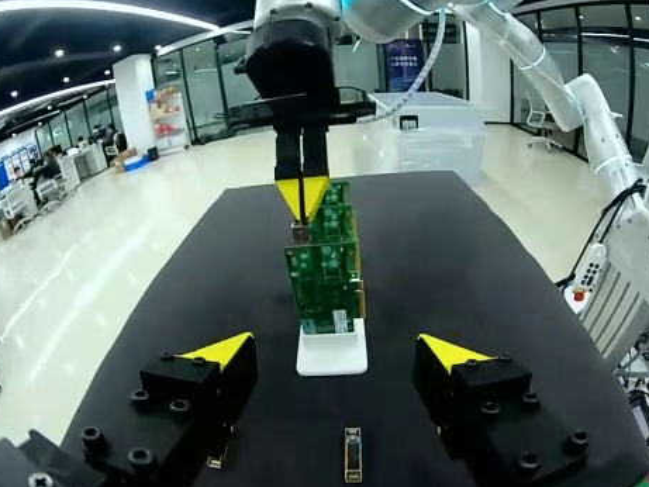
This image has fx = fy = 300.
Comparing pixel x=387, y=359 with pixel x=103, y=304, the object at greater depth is pixel x=103, y=304.
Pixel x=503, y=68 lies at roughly 3.93 meters from the camera.
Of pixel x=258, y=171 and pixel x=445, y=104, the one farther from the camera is pixel x=258, y=171.
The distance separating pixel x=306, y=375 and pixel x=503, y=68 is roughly 5.85 meters.
